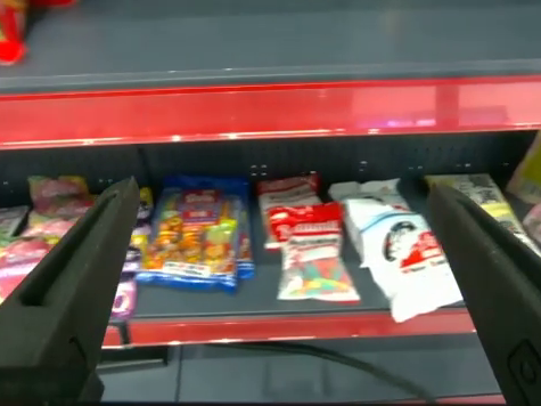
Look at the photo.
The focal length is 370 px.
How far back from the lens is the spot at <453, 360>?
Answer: Approximately 0.897 meters.
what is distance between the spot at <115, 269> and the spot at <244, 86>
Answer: Approximately 0.201 meters.
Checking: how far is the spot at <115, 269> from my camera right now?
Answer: Approximately 0.104 meters.
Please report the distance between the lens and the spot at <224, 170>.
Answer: Approximately 0.717 meters.
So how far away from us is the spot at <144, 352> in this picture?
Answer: Approximately 0.884 meters.
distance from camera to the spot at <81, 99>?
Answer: Approximately 0.270 meters.
